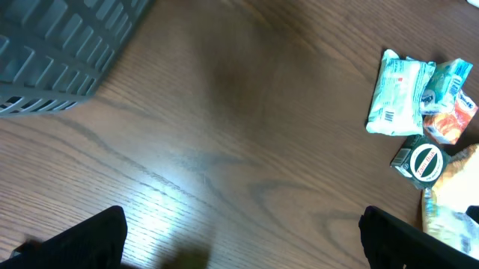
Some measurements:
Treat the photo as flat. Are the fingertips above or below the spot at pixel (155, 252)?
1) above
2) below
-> 1) above
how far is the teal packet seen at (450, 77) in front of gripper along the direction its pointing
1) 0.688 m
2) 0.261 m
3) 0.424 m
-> 2) 0.261 m
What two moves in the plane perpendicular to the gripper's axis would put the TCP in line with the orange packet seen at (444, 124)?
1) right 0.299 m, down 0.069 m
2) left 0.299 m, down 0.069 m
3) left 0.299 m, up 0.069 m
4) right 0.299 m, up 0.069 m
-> 1) right 0.299 m, down 0.069 m
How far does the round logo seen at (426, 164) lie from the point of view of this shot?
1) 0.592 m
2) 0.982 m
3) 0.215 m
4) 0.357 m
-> 4) 0.357 m
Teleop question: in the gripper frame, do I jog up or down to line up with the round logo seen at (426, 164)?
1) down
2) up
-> 1) down
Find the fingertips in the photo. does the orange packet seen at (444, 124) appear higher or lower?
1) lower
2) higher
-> 2) higher
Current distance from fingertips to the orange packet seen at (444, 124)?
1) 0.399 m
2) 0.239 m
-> 1) 0.399 m
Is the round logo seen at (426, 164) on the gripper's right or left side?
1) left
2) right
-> 2) right
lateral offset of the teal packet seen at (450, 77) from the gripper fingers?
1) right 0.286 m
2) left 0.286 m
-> 1) right 0.286 m
